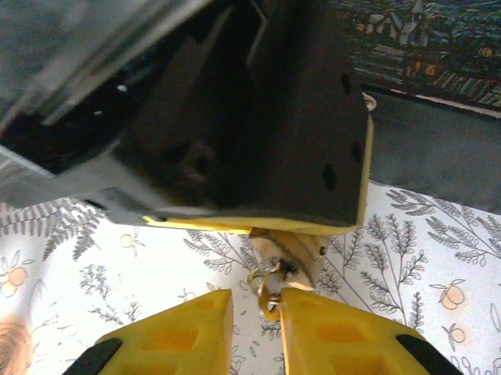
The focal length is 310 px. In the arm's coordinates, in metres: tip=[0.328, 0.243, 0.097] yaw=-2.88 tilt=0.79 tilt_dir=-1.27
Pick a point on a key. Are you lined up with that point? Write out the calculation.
Key: pixel (270, 291)
Where the gripper would land, going straight down: (256, 303)
Gap right in the image ≈ 0.005 m
Gap up in the image ≈ 0.004 m
Image right, in the arm's axes = (cos(yaw), sin(yaw)) = (cos(-2.88), sin(-2.88)) = (-0.966, -0.259)
Image up, in the arm's axes = (-sin(yaw), cos(yaw)) = (0.259, -0.966)
Move = gap right × image right + gap up × image up = 0.005 × (-0.966, -0.259) + 0.004 × (0.259, -0.966) = (-0.004, -0.005) m
New position = tip + move = (0.328, 0.243) + (-0.004, -0.005) = (0.324, 0.238) m
Distance to move = √((-0.004)² + (-0.005)²) = 0.006 m
Lined up (within 0.02 m)? 0.006 < 0.02, so yes
